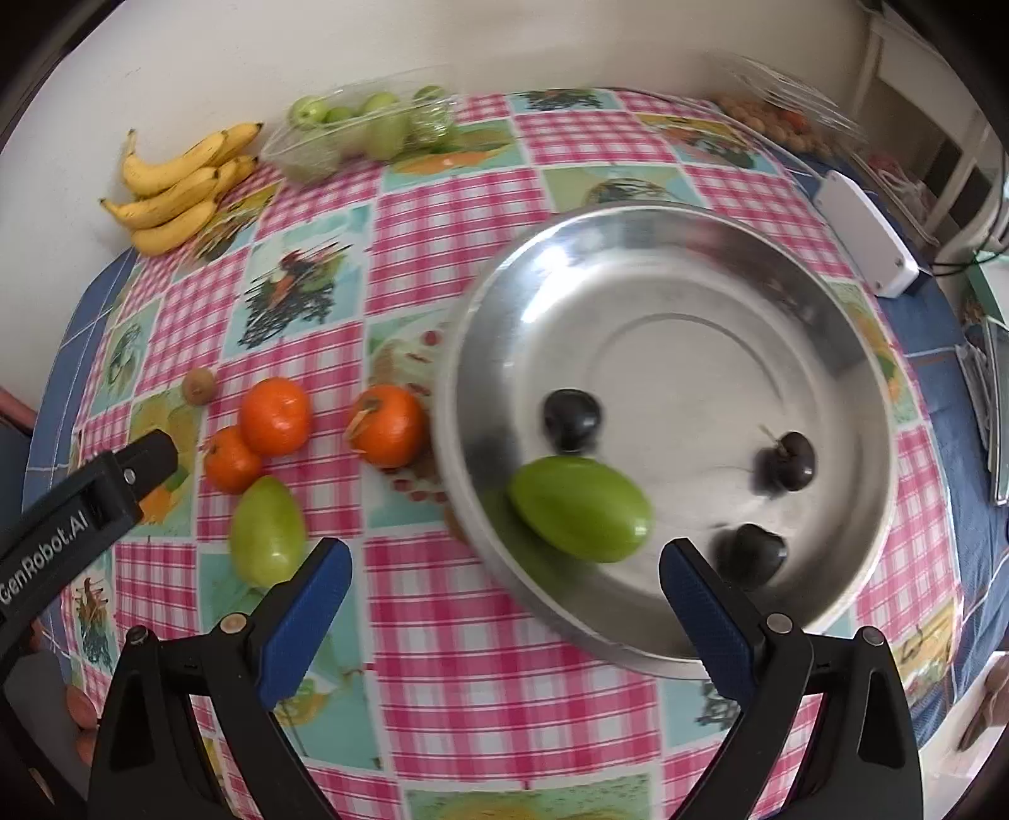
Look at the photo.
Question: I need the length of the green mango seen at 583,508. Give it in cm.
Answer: 5 cm.

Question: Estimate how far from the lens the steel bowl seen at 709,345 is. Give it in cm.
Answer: 18 cm.

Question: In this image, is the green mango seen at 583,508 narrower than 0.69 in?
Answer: No.

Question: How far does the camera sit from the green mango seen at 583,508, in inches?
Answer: 5 in.

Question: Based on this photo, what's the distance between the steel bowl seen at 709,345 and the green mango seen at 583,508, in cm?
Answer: 12 cm.

